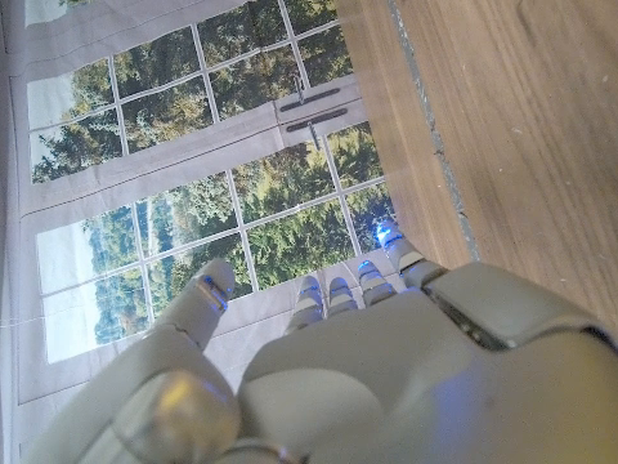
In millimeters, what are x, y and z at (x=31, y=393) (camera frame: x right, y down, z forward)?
(-458, 248, 513)

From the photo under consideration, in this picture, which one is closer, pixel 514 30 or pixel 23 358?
pixel 514 30

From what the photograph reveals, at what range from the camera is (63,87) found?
65.6 centimetres

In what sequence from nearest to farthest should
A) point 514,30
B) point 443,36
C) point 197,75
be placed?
1. point 514,30
2. point 443,36
3. point 197,75

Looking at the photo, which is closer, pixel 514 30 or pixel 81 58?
pixel 514 30

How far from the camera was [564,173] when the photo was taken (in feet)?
0.446

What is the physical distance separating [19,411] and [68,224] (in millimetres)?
294

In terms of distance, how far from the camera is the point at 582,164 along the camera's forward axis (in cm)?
12.5

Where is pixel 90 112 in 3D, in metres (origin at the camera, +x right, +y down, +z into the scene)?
(-0.442, -0.223, 0.633)

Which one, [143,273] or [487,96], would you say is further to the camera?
[143,273]

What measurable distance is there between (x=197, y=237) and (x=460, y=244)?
0.438 metres

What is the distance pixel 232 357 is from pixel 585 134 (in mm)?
496

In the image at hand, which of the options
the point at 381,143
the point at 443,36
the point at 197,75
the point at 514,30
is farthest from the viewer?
the point at 197,75

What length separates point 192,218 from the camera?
549mm

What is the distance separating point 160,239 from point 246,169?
0.195 metres

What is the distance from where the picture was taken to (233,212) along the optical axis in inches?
21.29

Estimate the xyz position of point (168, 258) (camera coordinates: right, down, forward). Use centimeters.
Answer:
(-25.0, 4.4, 53.8)

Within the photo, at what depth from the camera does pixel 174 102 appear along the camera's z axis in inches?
23.98

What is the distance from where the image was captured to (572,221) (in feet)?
0.455

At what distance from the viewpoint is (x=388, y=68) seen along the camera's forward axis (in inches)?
13.91

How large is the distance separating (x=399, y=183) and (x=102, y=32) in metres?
0.711

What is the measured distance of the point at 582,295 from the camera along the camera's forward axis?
0.470 ft

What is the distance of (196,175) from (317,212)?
0.241 m
